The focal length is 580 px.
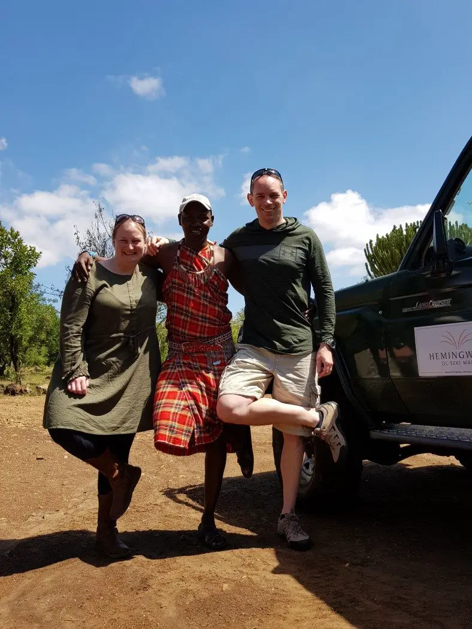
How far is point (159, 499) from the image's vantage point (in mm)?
4520

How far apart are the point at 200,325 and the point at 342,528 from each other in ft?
5.34

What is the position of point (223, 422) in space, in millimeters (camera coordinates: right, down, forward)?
(-72, 605, 3244)

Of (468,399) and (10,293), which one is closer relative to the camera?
(468,399)

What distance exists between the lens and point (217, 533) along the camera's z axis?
3.31 meters

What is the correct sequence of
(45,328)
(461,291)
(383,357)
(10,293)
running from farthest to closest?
1. (45,328)
2. (10,293)
3. (383,357)
4. (461,291)

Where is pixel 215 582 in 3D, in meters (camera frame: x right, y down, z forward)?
(-0.10, 1.27, 2.74)

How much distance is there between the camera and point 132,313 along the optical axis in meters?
3.16

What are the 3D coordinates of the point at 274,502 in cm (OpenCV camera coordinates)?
(30, 144, 441)

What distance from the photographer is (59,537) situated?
12.0 ft

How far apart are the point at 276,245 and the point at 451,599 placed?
195cm

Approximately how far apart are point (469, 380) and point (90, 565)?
2185mm

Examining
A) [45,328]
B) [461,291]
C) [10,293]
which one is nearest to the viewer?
[461,291]

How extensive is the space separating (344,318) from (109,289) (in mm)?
1575

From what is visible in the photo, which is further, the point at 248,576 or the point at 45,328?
the point at 45,328

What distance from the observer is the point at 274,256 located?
10.7ft

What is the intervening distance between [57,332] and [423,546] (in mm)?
18318

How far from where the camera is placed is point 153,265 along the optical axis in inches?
135

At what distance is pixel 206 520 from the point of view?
335 centimetres

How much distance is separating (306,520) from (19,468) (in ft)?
10.3

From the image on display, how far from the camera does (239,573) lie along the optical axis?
9.33ft

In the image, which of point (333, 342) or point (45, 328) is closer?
point (333, 342)

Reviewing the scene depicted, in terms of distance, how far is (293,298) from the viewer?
3.29 metres
